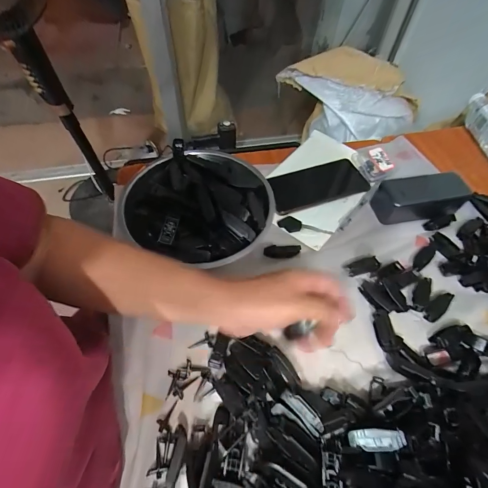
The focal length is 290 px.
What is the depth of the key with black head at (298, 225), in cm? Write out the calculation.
Opposite edges: (283, 217), (330, 235)
Real size across the view ≈ 7.6 cm
Size in pixels = sqrt((330 - 283)^2 + (235 - 217)^2) = 50 px
Distance = focal length * real size / size in pixels = 290 * 7.6 / 50 = 44.1 cm
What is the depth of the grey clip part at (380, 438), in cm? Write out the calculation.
Opposite edges: (348, 440), (406, 440)
Real size across the view ≈ 5.4 cm
Size in pixels = 406 - 348 = 58 px
Distance = focal length * real size / size in pixels = 290 * 5.4 / 58 = 27.0 cm
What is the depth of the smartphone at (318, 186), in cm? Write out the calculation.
Opposite edges: (274, 198), (361, 173)
Real size across the view ≈ 15.2 cm
Size in pixels = sqrt((361 - 274)^2 + (198 - 173)^2) = 91 px
Distance = focal length * real size / size in pixels = 290 * 15.2 / 91 = 48.4 cm
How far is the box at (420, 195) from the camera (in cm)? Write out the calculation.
Opposite edges: (369, 205), (471, 191)
Real size across the view ≈ 15.8 cm
Size in pixels = sqrt((471 - 369)^2 + (205 - 191)^2) = 103 px
Distance = focal length * real size / size in pixels = 290 * 15.8 / 103 = 44.5 cm
